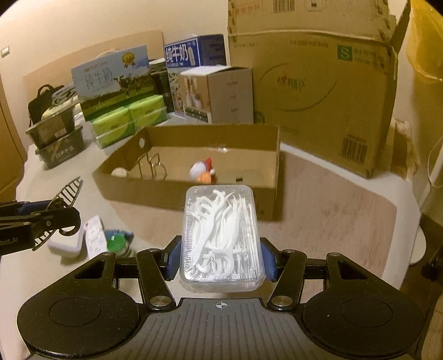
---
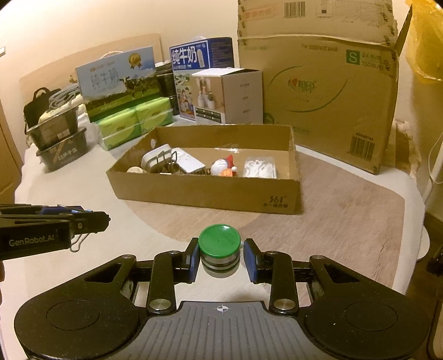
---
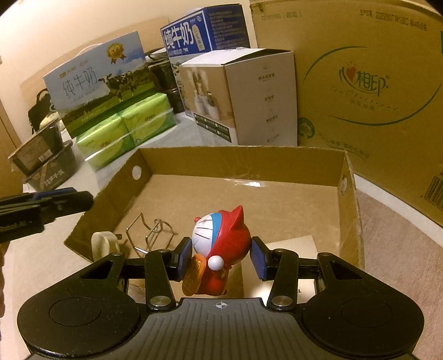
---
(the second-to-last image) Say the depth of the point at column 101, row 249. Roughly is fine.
The distance between the lens and the point at column 101, row 249 is 29 cm.
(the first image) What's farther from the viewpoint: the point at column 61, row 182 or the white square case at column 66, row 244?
Out of the point at column 61, row 182 and the white square case at column 66, row 244, the one further from the camera is the point at column 61, row 182.
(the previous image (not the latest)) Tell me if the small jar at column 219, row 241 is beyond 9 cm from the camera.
yes
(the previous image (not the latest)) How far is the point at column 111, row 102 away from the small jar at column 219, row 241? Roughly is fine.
The Euclidean distance from the point at column 111, row 102 to the small jar at column 219, row 241 measures 67 cm.
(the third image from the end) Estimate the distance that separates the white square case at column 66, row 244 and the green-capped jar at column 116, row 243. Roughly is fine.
The distance of the white square case at column 66, row 244 from the green-capped jar at column 116, row 243 is about 10 cm.
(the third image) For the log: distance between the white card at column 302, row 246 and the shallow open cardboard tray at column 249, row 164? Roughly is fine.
The distance from the white card at column 302, row 246 to the shallow open cardboard tray at column 249, row 164 is 15 cm.
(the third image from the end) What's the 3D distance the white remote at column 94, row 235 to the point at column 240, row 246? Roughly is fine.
Straight-line distance, the white remote at column 94, row 235 to the point at column 240, row 246: 28 cm.
